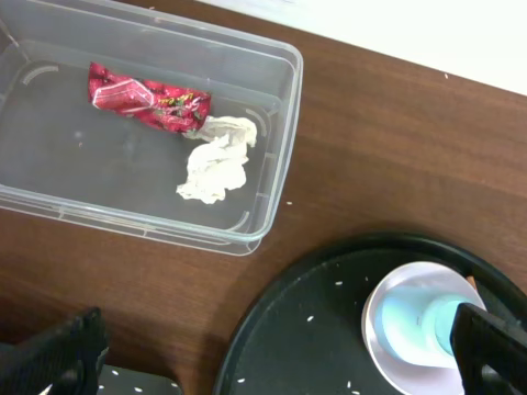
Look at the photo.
1. Would you mind estimating how wide the red wrapper is in cm? Return JSON.
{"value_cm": 4.5}
2. The red wrapper — real length in cm? Return JSON.
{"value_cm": 13.4}
3. How far apart, point to point, are the red wrapper at 172,108 and the white tissue at 219,157 in cm? Return JSON.
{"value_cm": 7.8}
